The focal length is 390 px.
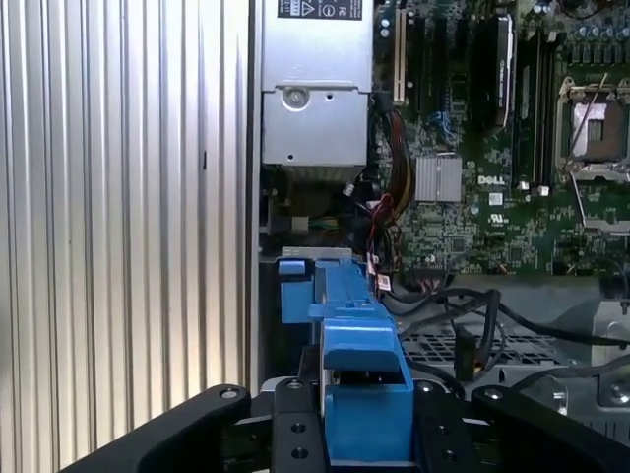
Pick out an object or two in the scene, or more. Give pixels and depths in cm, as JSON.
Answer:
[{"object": "disk", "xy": [359, 336], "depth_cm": 11.2}, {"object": "grey labelled power-supply box", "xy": [313, 89], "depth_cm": 23.1}, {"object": "green motherboard", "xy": [492, 197], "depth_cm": 38.0}]

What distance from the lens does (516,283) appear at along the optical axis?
0.398 metres

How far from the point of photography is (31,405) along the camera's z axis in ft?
1.316

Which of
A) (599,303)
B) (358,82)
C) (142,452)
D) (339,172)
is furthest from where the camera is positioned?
(599,303)

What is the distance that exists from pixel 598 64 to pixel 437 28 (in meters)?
0.161

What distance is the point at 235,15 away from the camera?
0.395 m

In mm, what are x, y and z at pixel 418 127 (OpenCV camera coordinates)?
(101, -110, 375)

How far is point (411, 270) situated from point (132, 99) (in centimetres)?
32.9

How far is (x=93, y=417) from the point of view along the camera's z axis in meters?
0.403

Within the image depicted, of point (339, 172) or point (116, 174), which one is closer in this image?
point (339, 172)

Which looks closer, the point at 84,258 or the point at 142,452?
the point at 142,452

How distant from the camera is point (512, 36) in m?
0.305

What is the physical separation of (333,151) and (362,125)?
0.077 ft

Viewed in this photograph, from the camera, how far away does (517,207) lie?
38.2 cm

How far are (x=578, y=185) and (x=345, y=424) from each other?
39.0cm

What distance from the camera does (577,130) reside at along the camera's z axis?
0.375 metres

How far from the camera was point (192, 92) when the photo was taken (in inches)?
15.59

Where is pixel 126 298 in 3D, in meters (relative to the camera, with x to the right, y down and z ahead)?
(-0.195, 0.058, 0.402)
